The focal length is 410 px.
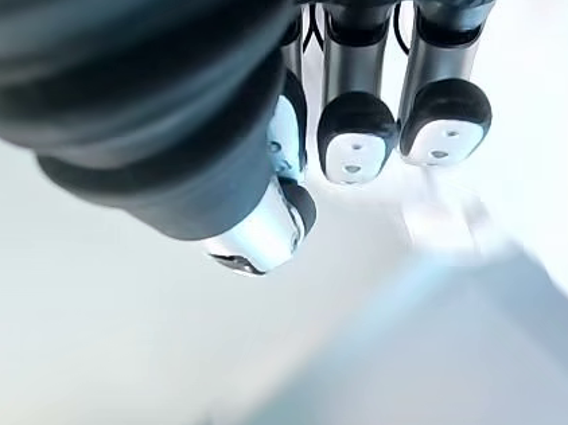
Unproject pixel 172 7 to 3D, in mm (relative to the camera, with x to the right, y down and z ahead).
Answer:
(-13, -23, 47)

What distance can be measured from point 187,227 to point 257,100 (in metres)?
0.027

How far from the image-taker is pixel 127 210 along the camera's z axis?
0.064m

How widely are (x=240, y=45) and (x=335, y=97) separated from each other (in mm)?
84

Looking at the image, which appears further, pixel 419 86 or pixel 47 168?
pixel 419 86

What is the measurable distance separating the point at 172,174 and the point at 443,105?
0.087 m

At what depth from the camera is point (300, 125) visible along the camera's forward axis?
0.121 m

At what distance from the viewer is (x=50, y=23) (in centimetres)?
4.3

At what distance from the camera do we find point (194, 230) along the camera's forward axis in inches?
2.93

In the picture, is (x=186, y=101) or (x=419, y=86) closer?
(x=186, y=101)

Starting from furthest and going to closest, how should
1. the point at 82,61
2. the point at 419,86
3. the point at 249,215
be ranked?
the point at 419,86 > the point at 249,215 > the point at 82,61

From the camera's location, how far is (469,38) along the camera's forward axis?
11.2 cm

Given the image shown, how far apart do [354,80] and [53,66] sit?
3.85 inches

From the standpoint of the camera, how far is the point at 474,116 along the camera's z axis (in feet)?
0.372

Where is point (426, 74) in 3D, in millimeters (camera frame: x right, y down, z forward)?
(42, -41, 120)

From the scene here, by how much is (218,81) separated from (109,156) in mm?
18

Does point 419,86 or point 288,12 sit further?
point 419,86

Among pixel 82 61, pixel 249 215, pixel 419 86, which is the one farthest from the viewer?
pixel 419 86

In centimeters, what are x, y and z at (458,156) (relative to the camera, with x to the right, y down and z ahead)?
(5.4, -1.7, 12.4)

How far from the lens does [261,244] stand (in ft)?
0.307

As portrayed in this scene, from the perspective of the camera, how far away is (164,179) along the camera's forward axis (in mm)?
58

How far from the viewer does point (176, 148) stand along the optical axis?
5.6cm
